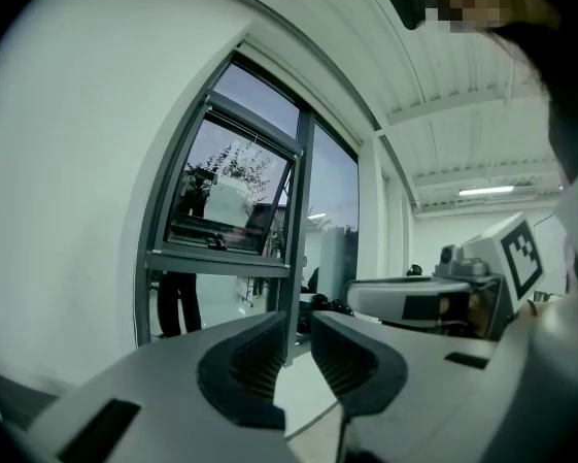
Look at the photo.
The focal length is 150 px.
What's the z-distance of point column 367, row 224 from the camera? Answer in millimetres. 1468
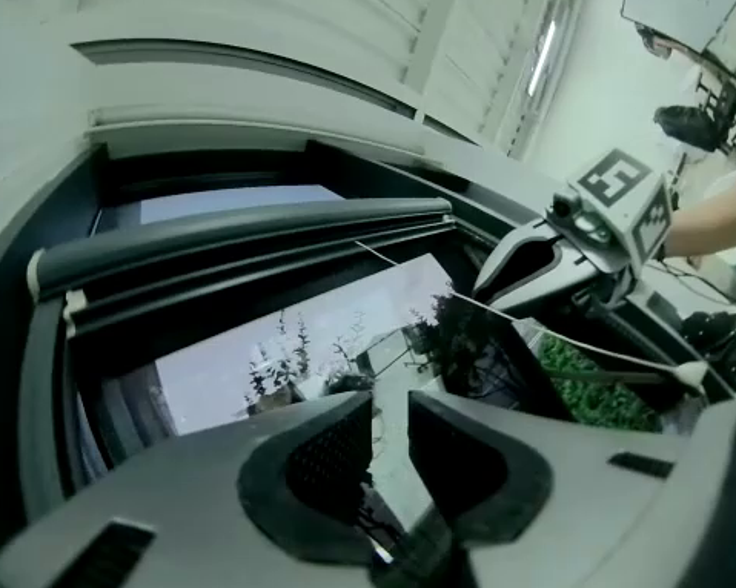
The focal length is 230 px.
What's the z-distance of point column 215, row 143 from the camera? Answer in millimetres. 647
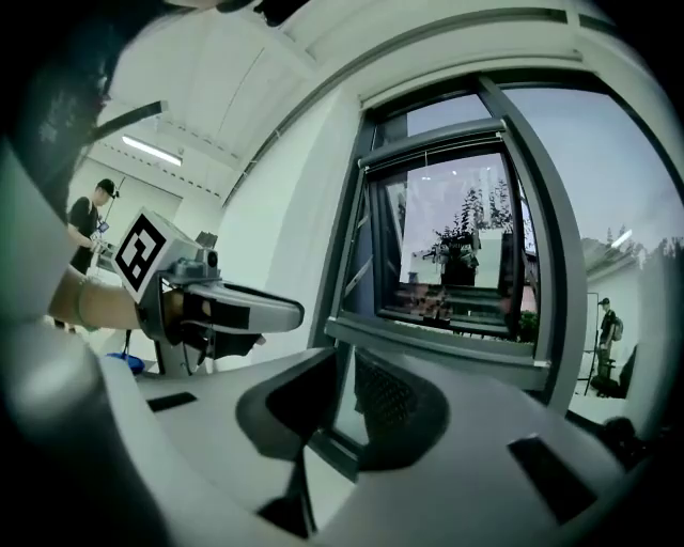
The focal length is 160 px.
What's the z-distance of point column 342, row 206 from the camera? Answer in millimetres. 727
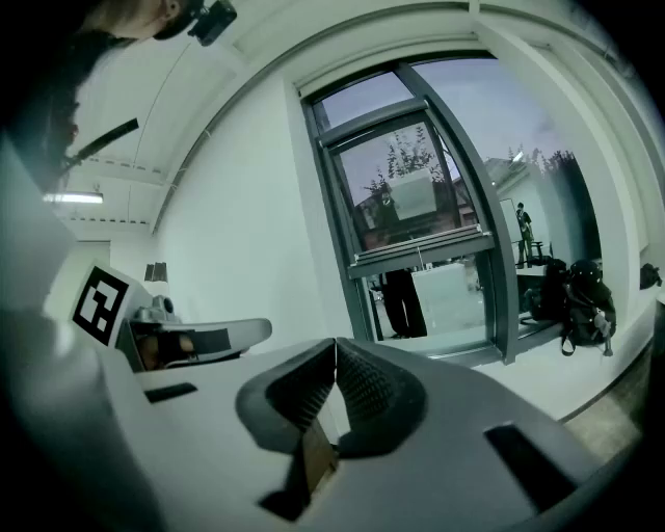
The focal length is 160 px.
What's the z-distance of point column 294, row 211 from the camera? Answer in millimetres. 633
